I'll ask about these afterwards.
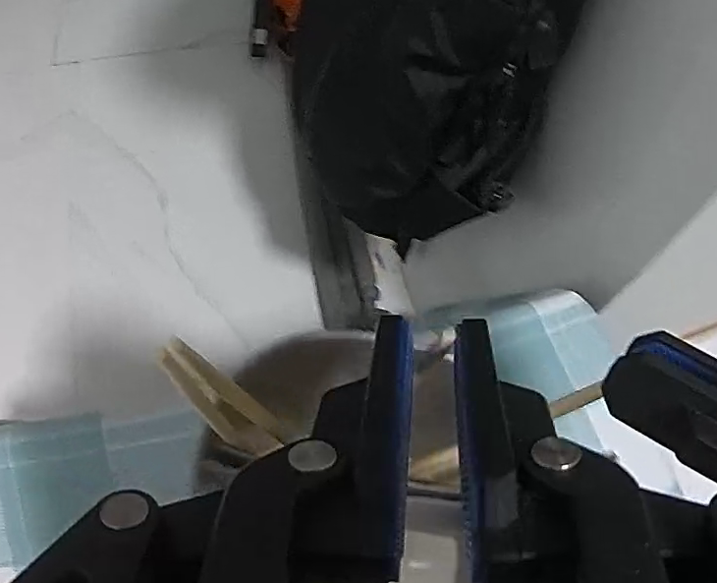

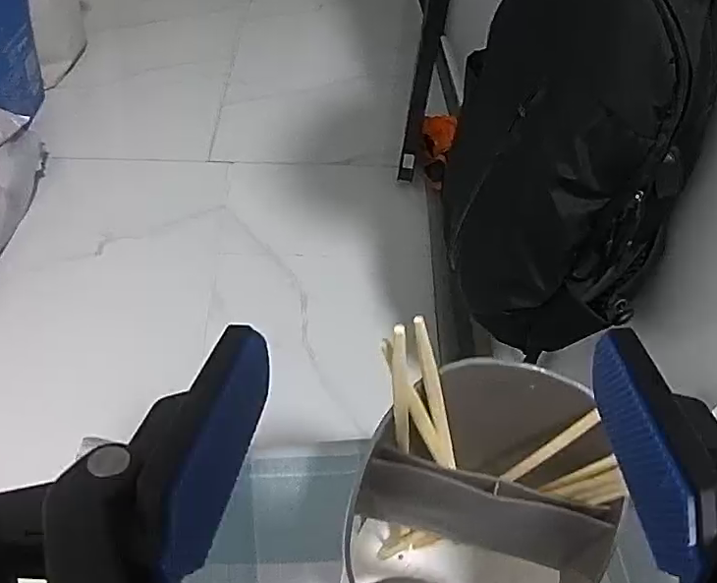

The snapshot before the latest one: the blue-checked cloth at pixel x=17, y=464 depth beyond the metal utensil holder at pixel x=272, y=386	106 mm.
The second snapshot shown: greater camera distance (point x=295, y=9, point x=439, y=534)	Point x=295, y=9.
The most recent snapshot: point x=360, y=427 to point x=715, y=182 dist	589 mm.
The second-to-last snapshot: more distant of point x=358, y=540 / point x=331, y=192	Point x=331, y=192.
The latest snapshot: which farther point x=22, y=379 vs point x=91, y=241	Point x=91, y=241.
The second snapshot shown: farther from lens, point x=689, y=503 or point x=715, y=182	Point x=715, y=182.
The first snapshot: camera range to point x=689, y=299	550 mm.
